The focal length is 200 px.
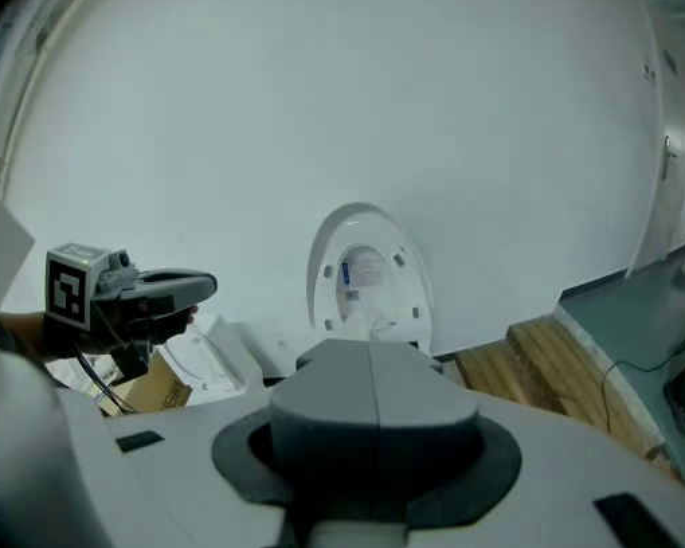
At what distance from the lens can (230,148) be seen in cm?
59.4

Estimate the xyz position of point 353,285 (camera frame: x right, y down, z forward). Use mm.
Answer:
(40, 40, 717)

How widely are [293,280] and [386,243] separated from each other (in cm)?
41.8

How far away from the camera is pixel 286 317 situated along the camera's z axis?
3.101 ft

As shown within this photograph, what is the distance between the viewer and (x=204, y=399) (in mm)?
859

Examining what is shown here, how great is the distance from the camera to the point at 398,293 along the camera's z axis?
2.260 ft

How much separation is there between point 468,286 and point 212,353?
3.727ft

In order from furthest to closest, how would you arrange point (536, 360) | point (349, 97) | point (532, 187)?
point (536, 360) → point (532, 187) → point (349, 97)

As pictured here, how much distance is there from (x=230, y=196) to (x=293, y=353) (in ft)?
2.722

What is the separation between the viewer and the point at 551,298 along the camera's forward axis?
832 millimetres

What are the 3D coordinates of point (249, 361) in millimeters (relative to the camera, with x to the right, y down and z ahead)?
(-481, 438, 952)

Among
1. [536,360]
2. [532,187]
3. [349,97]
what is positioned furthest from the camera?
[536,360]

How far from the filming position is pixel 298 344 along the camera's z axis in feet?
3.408

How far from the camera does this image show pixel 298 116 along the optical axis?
21.38 inches

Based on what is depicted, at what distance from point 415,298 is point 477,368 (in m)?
0.725

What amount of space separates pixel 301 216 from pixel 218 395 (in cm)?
94.1

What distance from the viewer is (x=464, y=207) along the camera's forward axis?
65.0 centimetres

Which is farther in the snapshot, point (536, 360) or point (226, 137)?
point (536, 360)

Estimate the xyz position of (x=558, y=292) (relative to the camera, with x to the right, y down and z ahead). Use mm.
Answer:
(1252, 95, 807)

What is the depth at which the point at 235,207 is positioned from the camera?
0.697 m

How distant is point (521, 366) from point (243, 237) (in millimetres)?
1508

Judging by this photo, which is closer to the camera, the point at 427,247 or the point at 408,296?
the point at 408,296

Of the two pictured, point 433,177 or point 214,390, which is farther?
point 214,390
